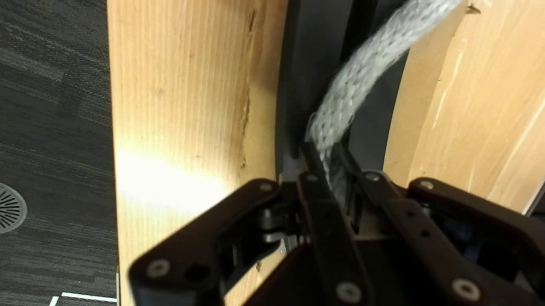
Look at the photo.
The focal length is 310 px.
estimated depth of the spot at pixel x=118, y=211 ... 9.4 inches.
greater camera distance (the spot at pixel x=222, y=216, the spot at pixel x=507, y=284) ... The spot at pixel x=222, y=216.
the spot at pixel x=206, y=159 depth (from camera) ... 9.4 inches.
